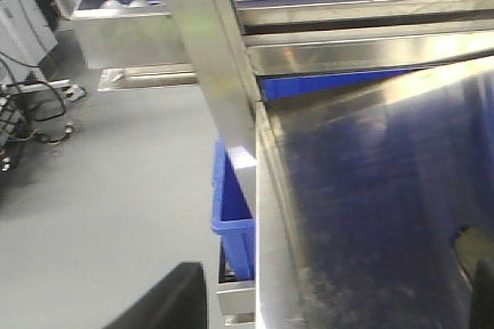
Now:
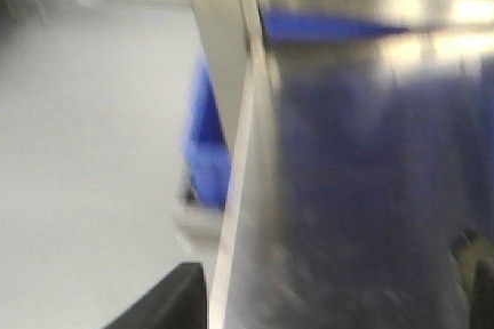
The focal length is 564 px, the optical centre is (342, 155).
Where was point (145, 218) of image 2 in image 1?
hidden
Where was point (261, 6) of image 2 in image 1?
[257, 77]
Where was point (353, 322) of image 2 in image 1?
[375, 316]
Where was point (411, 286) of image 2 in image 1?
[420, 278]
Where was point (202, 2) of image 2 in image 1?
[207, 81]
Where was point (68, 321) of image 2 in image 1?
out of view
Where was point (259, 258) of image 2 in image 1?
[286, 279]
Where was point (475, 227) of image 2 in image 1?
[469, 221]
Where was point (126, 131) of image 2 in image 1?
[155, 227]
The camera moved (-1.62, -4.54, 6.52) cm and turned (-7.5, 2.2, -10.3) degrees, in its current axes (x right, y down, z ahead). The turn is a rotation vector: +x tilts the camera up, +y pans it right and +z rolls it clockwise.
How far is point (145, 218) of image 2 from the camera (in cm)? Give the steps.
Match in image 1: hidden, so can't triangulate
Estimated depth ~ 138.5 cm
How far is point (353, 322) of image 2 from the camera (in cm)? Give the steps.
Match in image 1: (375, 316)
Lens distortion: small
Corrected for the turn = (375, 316) rotated by (7.5, -2.2, 10.3) degrees = (331, 240)
Disparity in y = 240 - 322 = -82 px
Pixels from centre = 240 - 155 = 85 px
Depth = (focal length * move down - pixels from centre * move ahead) / disparity = (564 * (-4.54) - 85 * 6.52) / (-82) = (-2560.56 - 554.2) / (-82) = -3114.76 / (-82) = 38.0 cm
